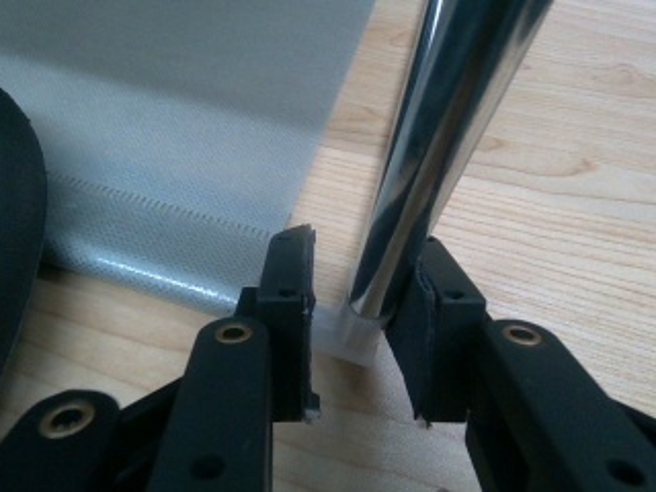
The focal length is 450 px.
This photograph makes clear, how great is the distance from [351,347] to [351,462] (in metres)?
0.027

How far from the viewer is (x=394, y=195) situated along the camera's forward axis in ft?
0.212

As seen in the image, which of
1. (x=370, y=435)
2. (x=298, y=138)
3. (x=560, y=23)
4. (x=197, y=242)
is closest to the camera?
(x=370, y=435)

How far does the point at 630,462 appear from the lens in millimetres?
49

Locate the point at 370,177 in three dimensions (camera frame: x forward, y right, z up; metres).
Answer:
(0.157, 0.014, 0.024)

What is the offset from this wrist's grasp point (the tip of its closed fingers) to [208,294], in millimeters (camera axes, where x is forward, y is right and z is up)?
(7, -36, -7)

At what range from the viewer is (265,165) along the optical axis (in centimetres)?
15.2

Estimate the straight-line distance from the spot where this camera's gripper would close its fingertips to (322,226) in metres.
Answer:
0.033

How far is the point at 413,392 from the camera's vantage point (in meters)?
0.082

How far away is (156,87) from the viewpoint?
168mm

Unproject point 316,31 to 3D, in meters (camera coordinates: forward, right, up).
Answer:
(0.201, -0.005, 0.097)

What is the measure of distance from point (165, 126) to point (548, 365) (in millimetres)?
142

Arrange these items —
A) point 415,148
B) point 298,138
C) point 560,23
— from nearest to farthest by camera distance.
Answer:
1. point 415,148
2. point 298,138
3. point 560,23

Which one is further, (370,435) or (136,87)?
(136,87)

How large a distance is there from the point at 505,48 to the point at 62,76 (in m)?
0.175

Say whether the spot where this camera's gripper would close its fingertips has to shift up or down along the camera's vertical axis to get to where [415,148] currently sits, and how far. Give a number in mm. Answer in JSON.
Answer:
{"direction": "up", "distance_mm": 19}

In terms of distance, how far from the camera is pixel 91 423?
0.179ft

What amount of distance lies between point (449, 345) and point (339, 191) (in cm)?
8.5

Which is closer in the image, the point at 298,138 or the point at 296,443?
the point at 296,443

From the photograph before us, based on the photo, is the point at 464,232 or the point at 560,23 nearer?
the point at 464,232

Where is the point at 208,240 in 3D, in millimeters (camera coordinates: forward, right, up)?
(131, -36, 2)

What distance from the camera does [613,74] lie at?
0.694 feet

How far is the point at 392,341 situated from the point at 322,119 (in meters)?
0.103

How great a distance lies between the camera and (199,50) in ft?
0.605

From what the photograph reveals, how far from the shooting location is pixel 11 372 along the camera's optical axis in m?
0.106

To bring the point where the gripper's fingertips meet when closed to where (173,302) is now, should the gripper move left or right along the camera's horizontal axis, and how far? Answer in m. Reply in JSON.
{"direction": "left", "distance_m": 0.046}

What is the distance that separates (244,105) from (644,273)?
0.488 feet
